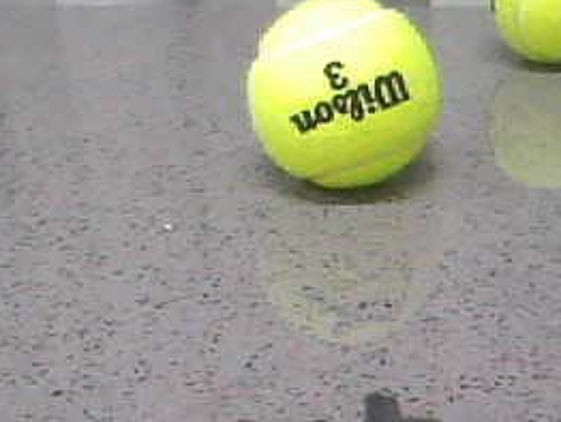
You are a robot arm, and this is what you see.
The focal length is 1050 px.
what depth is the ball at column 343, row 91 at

Approx. 353 millimeters

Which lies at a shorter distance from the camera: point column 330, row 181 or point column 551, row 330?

Point column 551, row 330

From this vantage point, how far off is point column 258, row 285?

Approx. 321 millimeters

